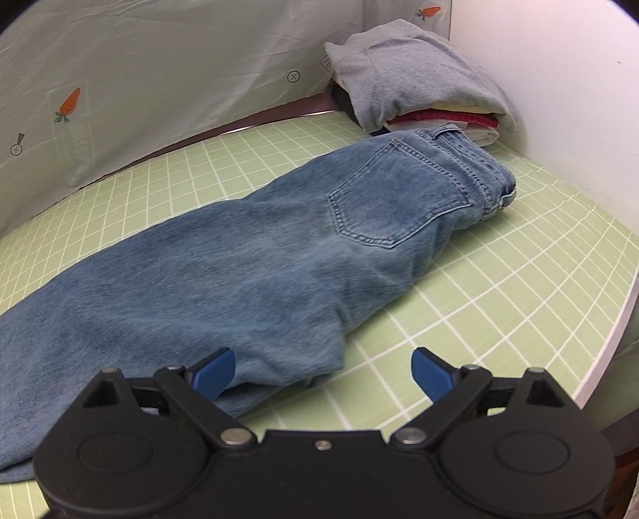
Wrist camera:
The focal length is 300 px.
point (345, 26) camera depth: 0.470 m
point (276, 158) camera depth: 0.449 m
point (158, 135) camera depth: 0.468 m
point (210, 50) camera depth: 0.387 m
